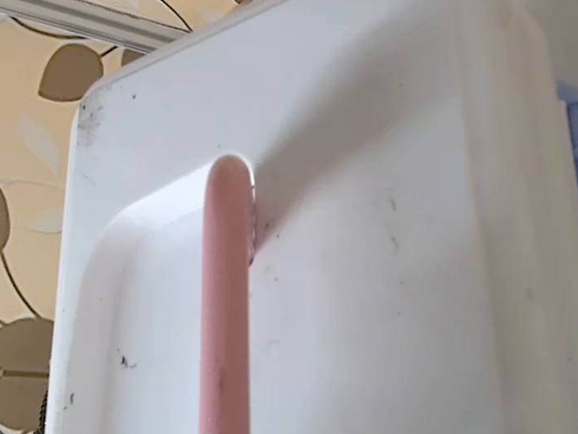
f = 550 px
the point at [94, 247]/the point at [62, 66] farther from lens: point at [62, 66]
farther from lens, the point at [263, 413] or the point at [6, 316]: point at [6, 316]
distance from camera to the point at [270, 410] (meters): 0.114
